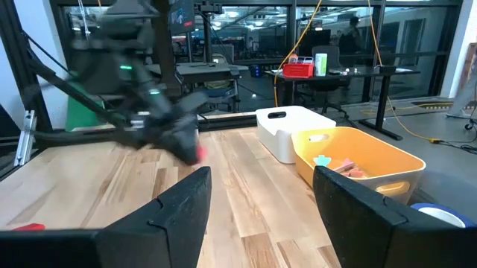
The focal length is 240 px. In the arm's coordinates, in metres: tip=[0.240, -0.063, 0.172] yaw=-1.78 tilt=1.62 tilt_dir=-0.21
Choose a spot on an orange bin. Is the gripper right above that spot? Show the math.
Orange bin: at (340, 138)
Where the gripper would land: below the picture
Gap right in the picture ≈ 0.186 m
Gap up in the picture ≈ 0.384 m
Picture right, in the arm's axes = (cos(yaw), sin(yaw)) = (cos(-1.78), sin(-1.78)) = (-0.208, -0.978)
Picture up, in the arm's axes = (-sin(yaw), cos(yaw)) = (0.978, -0.208)
Move = gap right × picture right + gap up × picture up = 0.186 × (-0.208, -0.978) + 0.384 × (0.978, -0.208) = (0.337, -0.262) m
New position = tip + move = (0.240, -0.063) + (0.337, -0.262) = (0.577, -0.325) m
Distance to move = √(0.337² + (-0.262)²) = 0.427 m
Lined up (within 0.02 m)? 0.427 ≥ 0.02, so no
